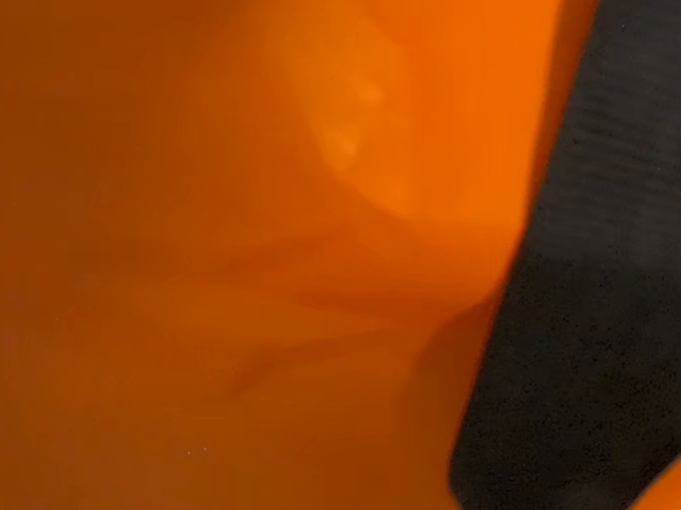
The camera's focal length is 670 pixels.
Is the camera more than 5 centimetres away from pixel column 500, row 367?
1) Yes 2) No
1
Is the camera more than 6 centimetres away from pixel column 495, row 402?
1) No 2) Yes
2
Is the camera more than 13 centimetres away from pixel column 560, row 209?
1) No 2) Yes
1
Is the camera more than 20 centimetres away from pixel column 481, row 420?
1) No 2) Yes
1
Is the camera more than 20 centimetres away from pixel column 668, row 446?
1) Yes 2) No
2
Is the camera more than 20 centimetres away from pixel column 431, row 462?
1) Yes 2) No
2
